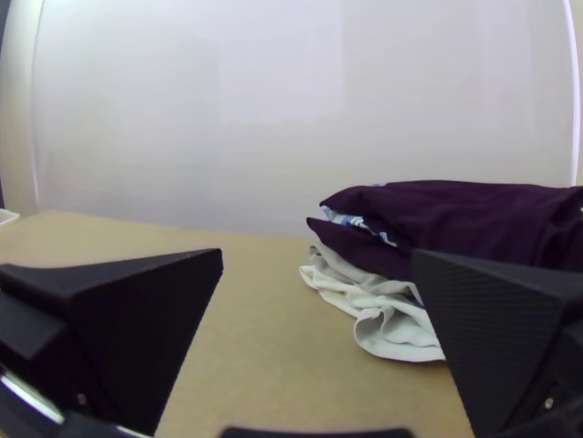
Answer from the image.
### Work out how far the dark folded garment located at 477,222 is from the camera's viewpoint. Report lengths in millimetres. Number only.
247

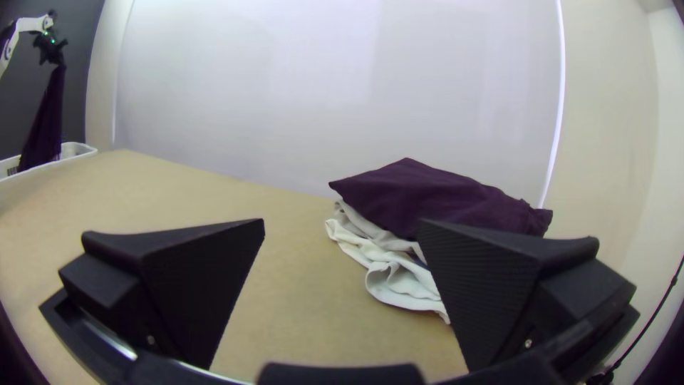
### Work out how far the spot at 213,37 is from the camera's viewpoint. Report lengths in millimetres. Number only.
671

